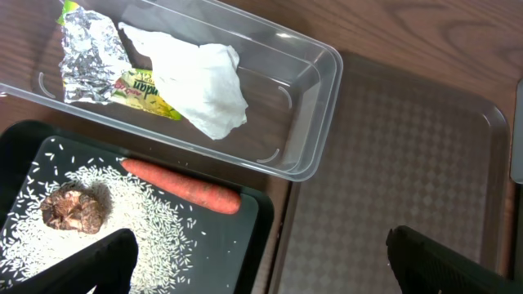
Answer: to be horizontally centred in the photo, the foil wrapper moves right.
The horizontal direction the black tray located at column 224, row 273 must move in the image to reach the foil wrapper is left.
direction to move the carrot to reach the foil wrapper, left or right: left
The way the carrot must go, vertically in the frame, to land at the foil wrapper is up.
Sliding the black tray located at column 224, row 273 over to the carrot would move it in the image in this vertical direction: up.
